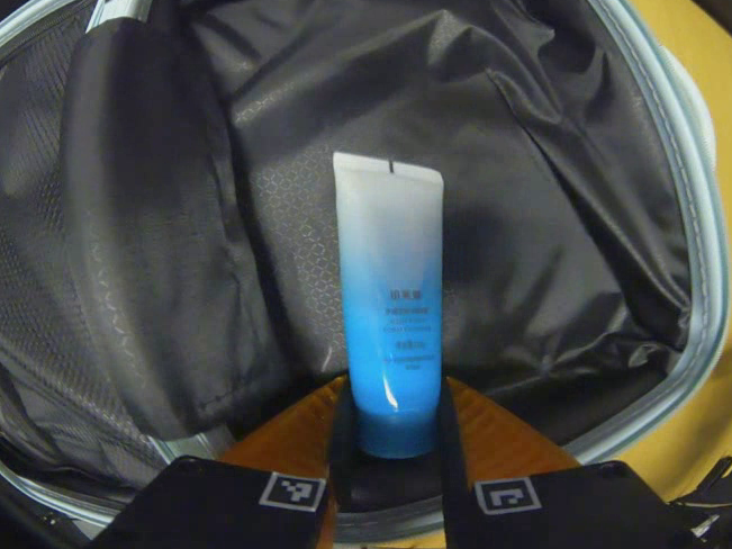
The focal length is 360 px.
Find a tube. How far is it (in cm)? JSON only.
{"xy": [387, 191], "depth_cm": 12.5}
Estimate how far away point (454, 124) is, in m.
0.159
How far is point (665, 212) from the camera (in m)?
0.127
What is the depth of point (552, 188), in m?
0.168
